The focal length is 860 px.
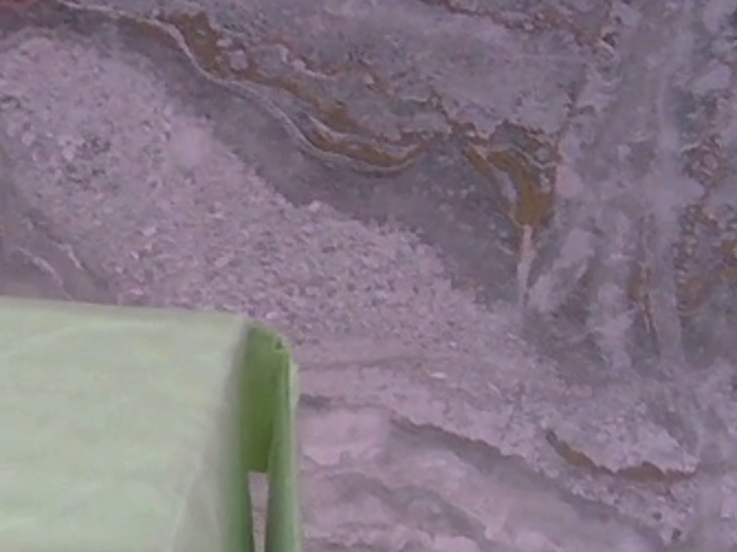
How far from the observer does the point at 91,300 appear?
0.23 m

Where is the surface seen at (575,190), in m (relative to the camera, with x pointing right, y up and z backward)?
(0.056, 0.023, -0.251)

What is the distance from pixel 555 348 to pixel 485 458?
1.41 inches

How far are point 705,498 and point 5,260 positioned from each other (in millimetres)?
203

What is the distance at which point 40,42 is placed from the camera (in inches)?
9.77

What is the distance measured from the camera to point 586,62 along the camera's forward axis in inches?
10.17

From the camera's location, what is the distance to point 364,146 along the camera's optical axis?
0.25 metres

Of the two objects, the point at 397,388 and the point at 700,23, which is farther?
the point at 700,23

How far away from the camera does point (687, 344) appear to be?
24.6 cm

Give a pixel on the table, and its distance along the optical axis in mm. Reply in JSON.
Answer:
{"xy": [526, 148], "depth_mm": 253}

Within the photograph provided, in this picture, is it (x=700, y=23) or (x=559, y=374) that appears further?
(x=700, y=23)

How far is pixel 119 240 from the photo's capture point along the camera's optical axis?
0.24 meters

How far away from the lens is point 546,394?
241mm

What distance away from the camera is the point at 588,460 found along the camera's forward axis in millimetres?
238

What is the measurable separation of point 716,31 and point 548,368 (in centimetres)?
10.7

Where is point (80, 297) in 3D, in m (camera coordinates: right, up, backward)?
(-0.081, -0.006, -0.235)

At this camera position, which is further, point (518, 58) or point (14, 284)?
point (518, 58)

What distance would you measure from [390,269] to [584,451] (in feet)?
0.23
